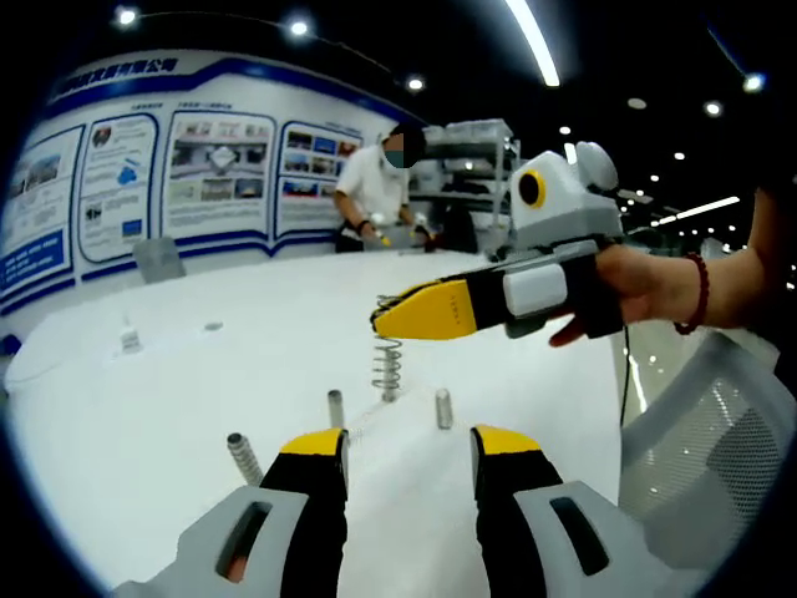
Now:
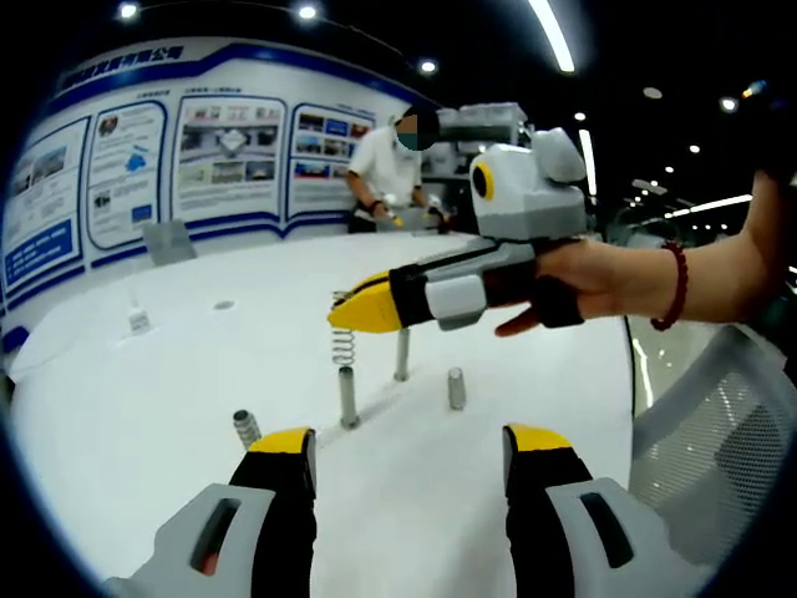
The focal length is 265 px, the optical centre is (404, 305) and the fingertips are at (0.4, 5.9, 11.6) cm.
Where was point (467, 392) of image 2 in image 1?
[454, 411]
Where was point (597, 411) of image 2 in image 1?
[583, 424]
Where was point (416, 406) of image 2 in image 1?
[404, 426]
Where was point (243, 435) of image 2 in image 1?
[237, 457]
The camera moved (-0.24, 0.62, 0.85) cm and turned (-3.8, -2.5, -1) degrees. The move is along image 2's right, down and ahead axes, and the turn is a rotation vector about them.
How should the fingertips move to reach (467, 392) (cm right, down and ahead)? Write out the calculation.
In image 1: (454, 411)
Lens distortion: small
With the camera's turn undone = (454, 411) rotated by (3.8, 2.5, 1) degrees = (463, 393)
Disparity in x = 463 - 467 = -4 px, too small to triangulate
Estimated depth ≈ 25.8 cm
Right of the camera ≈ 6.5 cm
Down from the camera ≈ 9.0 cm
Offset = (right, down, depth) - fingertips = (6.5, 9.0, 25.8) - (0.4, 5.9, 11.6) = (6.1, 3.1, 14.2) cm
If I closed now, would that point be between the fingertips? no
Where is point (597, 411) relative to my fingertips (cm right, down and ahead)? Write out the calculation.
In image 1: (583, 424)
Lens distortion: too large to triangulate
Estimated depth ≈ 21.6 cm
Right of the camera ≈ 21.2 cm
Down from the camera ≈ 11.7 cm
Offset = (right, down, depth) - fingertips = (21.2, 11.7, 21.6) - (0.4, 5.9, 11.6) = (20.8, 5.8, 10.0) cm
If I closed now, would that point be between the fingertips? no
